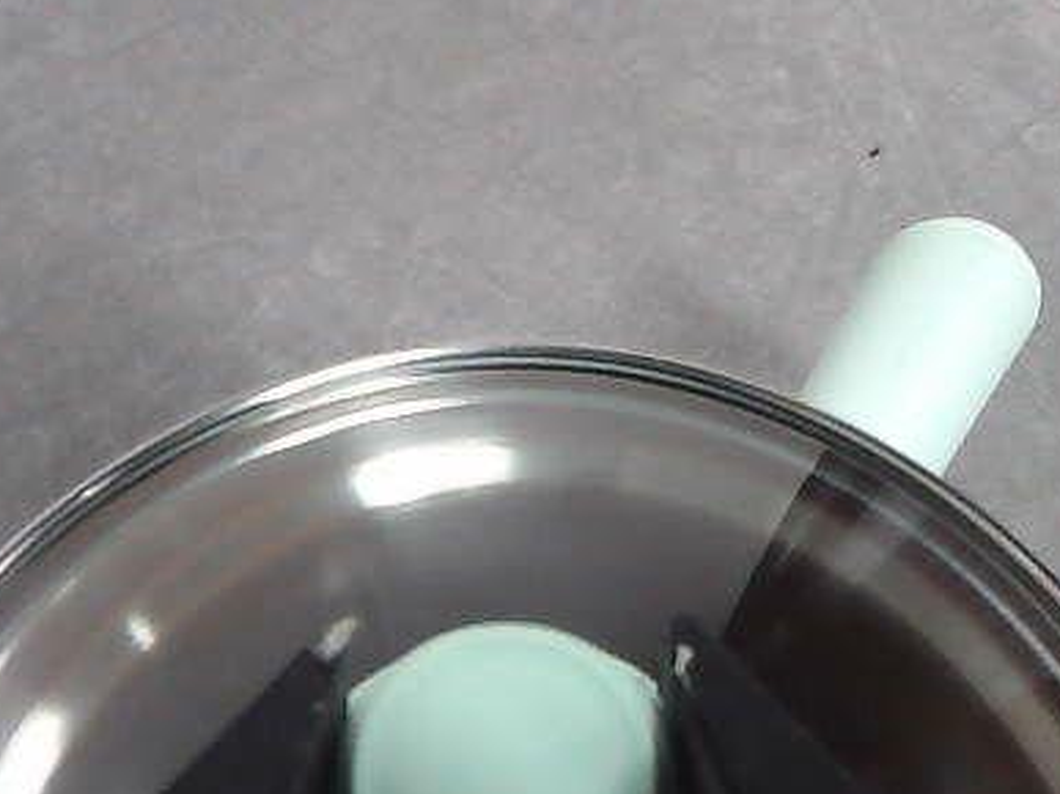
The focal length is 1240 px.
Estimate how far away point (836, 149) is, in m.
0.425
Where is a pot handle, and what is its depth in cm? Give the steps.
Position in the image: (926, 336)
Opposite edges: (859, 290), (1004, 374)
Size in the image = sqrt((1004 - 859)**2 + (374 - 290)**2) = 168 px
True size ~ 3.2 cm
Depth = focal length * true size / size in the image = 1240 * 3.2 / 168 = 23.6 cm
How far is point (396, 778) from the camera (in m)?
0.096
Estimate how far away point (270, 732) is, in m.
0.105
